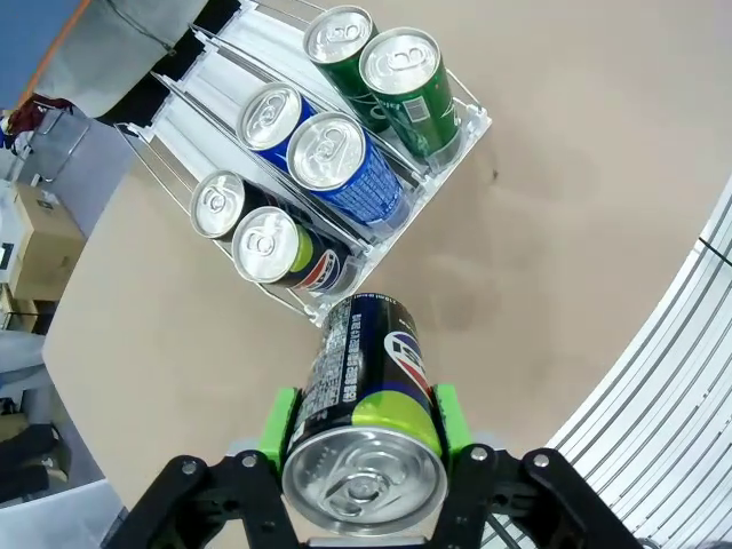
> Relative to the camera, is the black Pepsi can at column 363, row 413 nearer than the spot at pixel column 554, row 204? Reply YES or NO.
YES
> whats closer to the camera the spot at pixel column 679, row 90 or the spot at pixel column 164, row 126
the spot at pixel column 679, row 90
> The spot at pixel column 193, row 339 vs the spot at pixel column 293, row 174: is the first one farther from the camera? Reply YES or NO.
YES
> Estimate the distance between the camera and the spot at pixel column 671, row 47.
about 29.6 centimetres
> The spot at pixel column 502, row 463: more than 18 centimetres from the lens or not? Reply YES or NO.
NO
> Estimate the distance that separates the spot at pixel column 554, row 204 and the spot at pixel column 164, row 126.
about 47.5 centimetres
> what is distance between the spot at pixel column 671, row 47 and the black Pepsi can at column 363, row 413
about 46.5 centimetres
